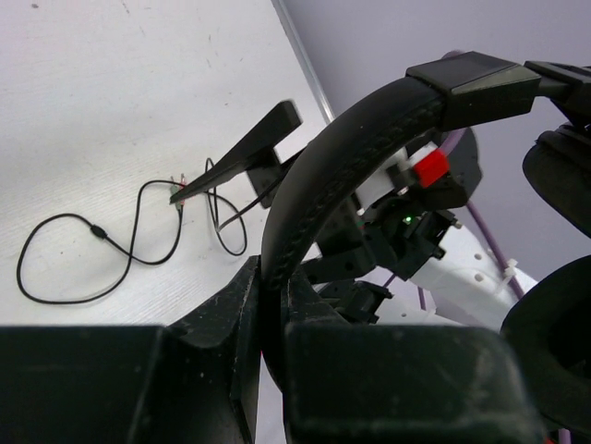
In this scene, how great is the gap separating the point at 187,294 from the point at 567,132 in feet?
1.568

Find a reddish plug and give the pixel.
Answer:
(183,184)

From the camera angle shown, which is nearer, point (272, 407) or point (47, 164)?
point (47, 164)

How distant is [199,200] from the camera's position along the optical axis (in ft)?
1.767

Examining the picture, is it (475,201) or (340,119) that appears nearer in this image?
(340,119)

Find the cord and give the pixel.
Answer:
(96, 236)

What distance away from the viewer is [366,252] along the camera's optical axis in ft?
0.862

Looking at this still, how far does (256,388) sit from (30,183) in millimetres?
443

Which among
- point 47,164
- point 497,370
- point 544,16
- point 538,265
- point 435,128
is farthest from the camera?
point 538,265

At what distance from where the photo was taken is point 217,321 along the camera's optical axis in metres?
0.082

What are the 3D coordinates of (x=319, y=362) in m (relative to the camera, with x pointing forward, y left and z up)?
(0.031, -0.003, -0.012)

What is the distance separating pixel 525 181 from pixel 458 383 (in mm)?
666

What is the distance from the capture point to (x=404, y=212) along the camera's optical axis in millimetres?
332

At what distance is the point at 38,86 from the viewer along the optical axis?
0.437 meters

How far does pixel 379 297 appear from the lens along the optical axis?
0.517 meters

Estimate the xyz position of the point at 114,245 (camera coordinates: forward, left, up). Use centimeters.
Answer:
(46.0, 22.1, -2.6)

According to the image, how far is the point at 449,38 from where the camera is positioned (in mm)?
559

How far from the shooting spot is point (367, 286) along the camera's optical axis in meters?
0.534

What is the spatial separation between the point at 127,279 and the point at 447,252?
38.4cm
